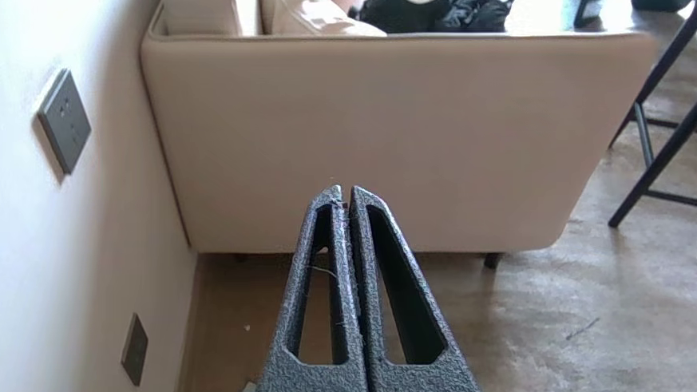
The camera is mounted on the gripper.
[request] Check whether the distance from the camera to the spot at (500, 99) exceeds 0.4 metres. Reply YES or NO.
[reply] YES
[request] am i right that the spot at (109, 35) is further from camera than the spot at (338, 66)
Reply YES or NO.
[reply] NO
[request] Estimate depth: the spot at (317, 350). Measure in m.
[reply] 1.168
[request] Tell me the distance from the camera to the spot at (130, 95). Measure in m.
[reply] 0.769
